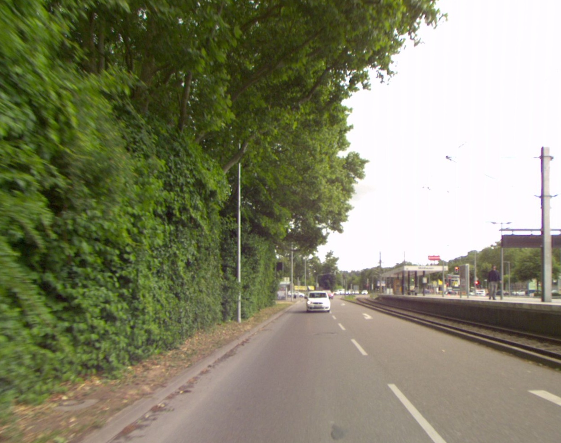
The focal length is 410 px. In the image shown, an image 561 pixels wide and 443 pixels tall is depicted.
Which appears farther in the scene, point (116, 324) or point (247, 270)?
point (247, 270)

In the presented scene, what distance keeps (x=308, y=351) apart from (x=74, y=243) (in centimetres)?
731

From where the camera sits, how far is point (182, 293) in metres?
9.46

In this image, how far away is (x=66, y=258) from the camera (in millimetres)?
5328

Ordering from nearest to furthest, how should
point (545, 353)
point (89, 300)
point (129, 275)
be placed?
1. point (89, 300)
2. point (129, 275)
3. point (545, 353)

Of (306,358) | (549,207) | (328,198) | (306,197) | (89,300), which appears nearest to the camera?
(89,300)

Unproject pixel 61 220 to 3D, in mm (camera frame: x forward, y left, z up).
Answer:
(5110, 2543, -25)

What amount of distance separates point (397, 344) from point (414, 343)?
532 mm

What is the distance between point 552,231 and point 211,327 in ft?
47.5

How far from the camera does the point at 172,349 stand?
8891 mm

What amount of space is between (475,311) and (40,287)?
20065mm

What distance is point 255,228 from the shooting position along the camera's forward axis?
63.3 ft

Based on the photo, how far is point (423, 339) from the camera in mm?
12247

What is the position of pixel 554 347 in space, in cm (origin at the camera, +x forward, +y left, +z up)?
(1072, -784, -353)

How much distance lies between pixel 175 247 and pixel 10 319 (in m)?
5.57

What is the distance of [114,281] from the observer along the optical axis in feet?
21.8

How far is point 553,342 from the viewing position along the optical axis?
12.0 metres

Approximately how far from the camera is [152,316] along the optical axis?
7.52 metres

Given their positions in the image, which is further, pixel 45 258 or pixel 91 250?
pixel 91 250

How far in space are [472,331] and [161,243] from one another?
525 inches

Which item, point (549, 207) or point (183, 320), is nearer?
point (183, 320)

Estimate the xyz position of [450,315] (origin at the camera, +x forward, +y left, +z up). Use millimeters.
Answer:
(24128, -10565, -5798)

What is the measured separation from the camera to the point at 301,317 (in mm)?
23262
